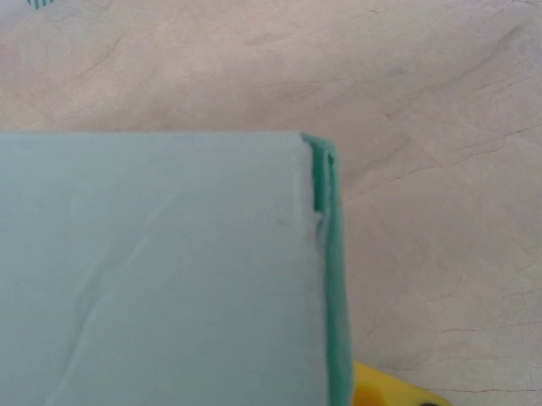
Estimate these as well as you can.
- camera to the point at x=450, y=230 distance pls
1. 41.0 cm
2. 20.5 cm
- 2
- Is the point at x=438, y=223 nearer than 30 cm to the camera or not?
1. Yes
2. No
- 1
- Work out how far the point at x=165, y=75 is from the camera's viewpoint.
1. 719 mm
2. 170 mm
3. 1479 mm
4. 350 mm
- 4
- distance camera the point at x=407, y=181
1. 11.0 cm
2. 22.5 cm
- 2
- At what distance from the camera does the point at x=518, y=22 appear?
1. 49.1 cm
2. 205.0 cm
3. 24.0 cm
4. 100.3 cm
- 3
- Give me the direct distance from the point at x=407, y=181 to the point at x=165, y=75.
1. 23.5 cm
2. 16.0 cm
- 1
